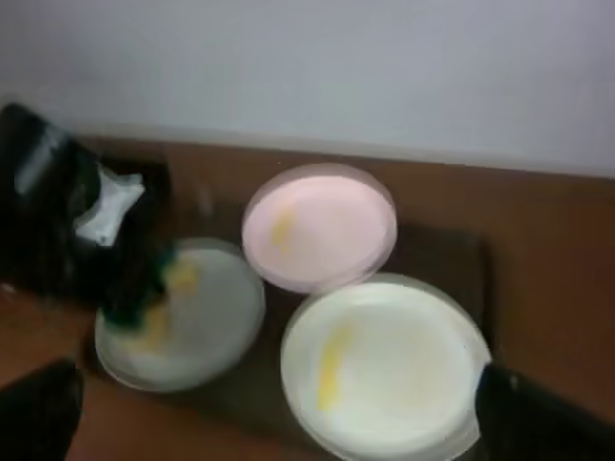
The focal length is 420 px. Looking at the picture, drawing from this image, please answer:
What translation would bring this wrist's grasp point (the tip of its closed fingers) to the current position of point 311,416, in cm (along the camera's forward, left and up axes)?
(27.0, -1.1, -12.8)

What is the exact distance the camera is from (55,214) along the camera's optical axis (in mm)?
292

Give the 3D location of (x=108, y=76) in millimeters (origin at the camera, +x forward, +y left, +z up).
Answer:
(723, 361, 280)

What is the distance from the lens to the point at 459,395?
14.70 inches

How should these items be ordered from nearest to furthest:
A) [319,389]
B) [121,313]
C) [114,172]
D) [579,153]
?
1. [121,313]
2. [319,389]
3. [579,153]
4. [114,172]

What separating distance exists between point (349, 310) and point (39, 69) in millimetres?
763

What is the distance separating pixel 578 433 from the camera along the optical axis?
67 millimetres

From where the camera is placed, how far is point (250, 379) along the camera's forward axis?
0.401 meters

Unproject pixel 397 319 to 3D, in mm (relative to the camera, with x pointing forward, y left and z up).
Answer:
(433, -91, -91)

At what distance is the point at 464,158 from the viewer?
2.074ft

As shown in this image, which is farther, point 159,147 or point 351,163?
point 159,147

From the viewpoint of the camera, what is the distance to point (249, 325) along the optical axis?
0.445m

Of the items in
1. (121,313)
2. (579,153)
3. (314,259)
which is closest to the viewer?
(121,313)

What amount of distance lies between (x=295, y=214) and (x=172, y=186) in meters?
0.232

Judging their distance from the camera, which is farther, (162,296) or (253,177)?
(253,177)

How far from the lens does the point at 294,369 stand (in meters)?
0.391

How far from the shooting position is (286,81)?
2.072ft

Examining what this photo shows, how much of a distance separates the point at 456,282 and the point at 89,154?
1.269ft

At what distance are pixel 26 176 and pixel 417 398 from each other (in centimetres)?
35.9

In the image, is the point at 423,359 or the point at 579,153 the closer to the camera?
the point at 423,359

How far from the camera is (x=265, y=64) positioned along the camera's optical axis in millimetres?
624

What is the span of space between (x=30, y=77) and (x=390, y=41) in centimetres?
70.4

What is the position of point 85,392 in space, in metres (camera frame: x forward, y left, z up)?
(0.401, 0.224, -0.163)

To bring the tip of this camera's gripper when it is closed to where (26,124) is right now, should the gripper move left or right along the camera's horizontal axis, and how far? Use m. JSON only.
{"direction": "left", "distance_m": 0.182}

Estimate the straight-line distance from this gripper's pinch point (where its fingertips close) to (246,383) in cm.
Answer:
32.7

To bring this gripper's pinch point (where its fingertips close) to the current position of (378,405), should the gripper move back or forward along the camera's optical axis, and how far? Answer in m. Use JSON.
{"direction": "forward", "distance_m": 0.278}

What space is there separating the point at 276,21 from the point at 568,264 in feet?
1.569
